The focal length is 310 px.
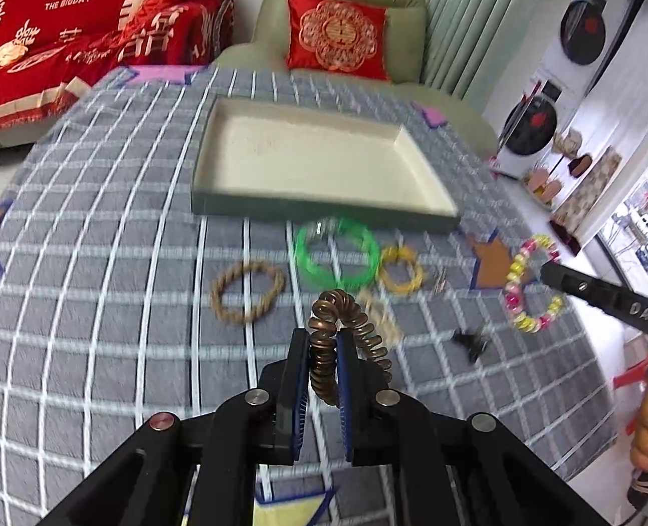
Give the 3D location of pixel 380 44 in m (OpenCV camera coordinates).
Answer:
(0.227, -0.874, 0.998)

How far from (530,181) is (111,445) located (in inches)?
105.34

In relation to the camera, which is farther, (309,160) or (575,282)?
(309,160)

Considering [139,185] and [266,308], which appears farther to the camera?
[139,185]

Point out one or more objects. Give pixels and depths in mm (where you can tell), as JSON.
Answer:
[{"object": "brown coil hair tie", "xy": [324, 339]}, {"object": "worktop", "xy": [70, 316], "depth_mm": 172}]

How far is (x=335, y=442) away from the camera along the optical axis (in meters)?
0.18

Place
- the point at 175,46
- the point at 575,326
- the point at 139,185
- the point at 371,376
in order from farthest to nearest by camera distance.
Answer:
the point at 175,46 > the point at 575,326 > the point at 139,185 > the point at 371,376

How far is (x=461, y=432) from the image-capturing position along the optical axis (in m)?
0.06

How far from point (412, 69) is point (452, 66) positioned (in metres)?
0.19

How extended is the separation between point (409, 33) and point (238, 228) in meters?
1.37

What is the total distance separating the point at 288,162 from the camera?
0.35 metres

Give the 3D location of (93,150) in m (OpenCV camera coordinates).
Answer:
(-0.279, -0.135, 0.280)

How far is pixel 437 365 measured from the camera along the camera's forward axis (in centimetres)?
23.8

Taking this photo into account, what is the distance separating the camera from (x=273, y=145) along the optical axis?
363mm

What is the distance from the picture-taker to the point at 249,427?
0.06 metres

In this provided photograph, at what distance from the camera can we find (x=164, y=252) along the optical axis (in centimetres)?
23.2

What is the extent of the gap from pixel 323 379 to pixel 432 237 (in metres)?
0.27

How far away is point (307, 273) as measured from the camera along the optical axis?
0.845 feet
